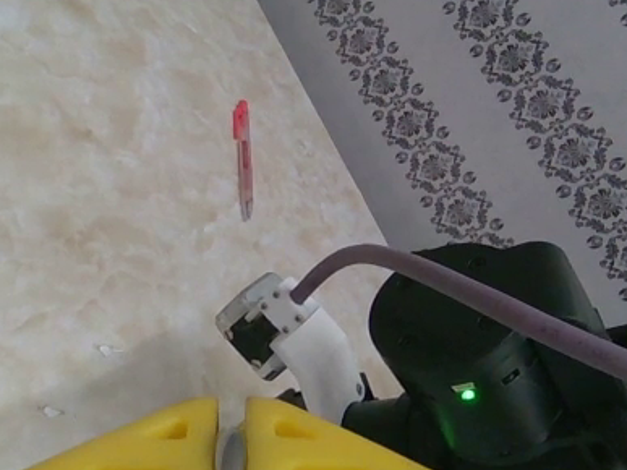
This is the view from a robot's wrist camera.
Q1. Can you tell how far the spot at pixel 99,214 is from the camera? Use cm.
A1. 39.1

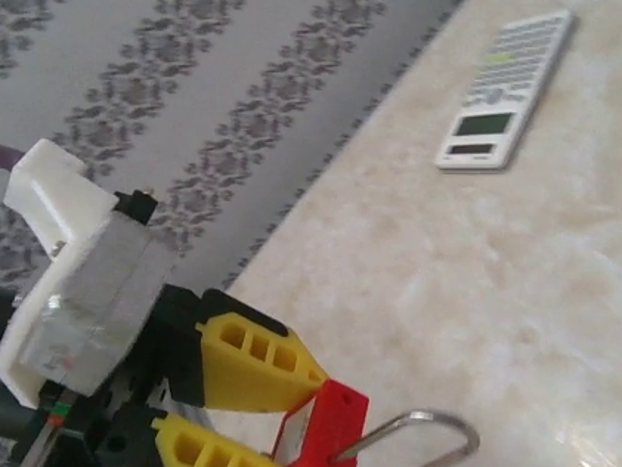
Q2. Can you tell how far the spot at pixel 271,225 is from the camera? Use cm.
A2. 79.0

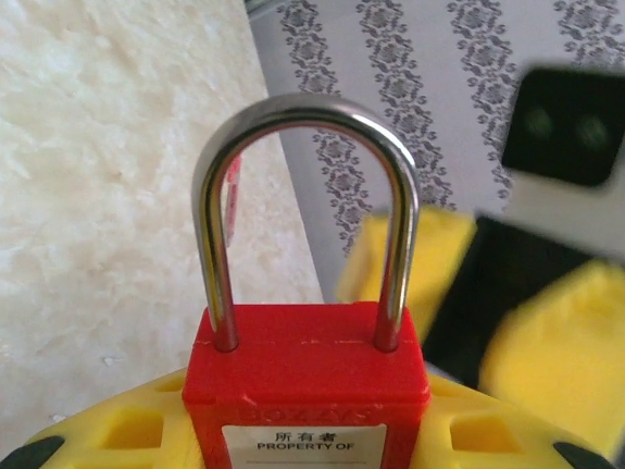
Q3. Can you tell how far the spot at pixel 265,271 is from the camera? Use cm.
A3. 56.1

